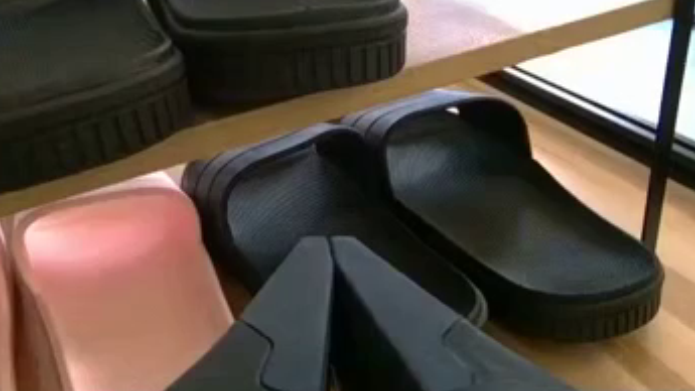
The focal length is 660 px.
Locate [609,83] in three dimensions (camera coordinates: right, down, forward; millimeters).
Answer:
(205, -89, 538)

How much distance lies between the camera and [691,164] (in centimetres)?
42.0

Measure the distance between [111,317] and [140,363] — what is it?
0.03m

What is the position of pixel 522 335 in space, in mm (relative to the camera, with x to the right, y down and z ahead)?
(81, 65, 323)

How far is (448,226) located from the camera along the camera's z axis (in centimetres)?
35.1

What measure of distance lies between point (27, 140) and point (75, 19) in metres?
0.07

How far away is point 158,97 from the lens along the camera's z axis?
196mm

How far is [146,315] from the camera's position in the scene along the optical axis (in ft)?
1.09

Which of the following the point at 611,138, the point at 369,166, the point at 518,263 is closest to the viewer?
the point at 518,263

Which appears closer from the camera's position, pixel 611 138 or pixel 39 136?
pixel 39 136

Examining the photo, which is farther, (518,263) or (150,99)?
(518,263)

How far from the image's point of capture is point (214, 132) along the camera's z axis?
21.3cm

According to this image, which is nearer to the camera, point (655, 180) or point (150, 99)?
point (150, 99)

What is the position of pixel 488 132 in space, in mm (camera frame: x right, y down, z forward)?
(87, -41, 423)

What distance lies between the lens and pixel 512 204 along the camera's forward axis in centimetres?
37.2

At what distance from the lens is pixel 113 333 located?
12.46 inches

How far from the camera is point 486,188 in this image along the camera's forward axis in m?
0.39

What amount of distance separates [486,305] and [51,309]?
21.0 centimetres

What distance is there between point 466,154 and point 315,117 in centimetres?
20.7

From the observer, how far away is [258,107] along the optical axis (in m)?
0.21

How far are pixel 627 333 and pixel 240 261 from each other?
186mm

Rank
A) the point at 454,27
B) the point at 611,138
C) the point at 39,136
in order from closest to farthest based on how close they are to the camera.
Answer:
the point at 39,136, the point at 454,27, the point at 611,138
